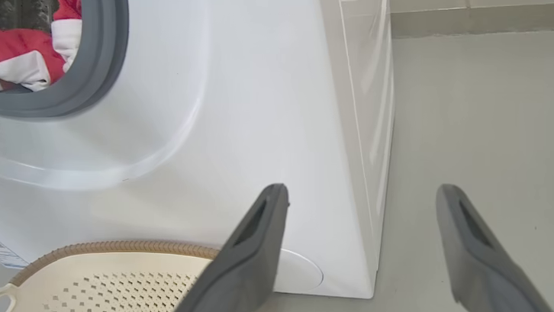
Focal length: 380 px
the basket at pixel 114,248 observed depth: 484 mm
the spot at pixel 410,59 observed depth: 925 mm
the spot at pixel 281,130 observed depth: 300 mm
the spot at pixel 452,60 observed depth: 874 mm
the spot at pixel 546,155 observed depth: 580 mm
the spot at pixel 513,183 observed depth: 557 mm
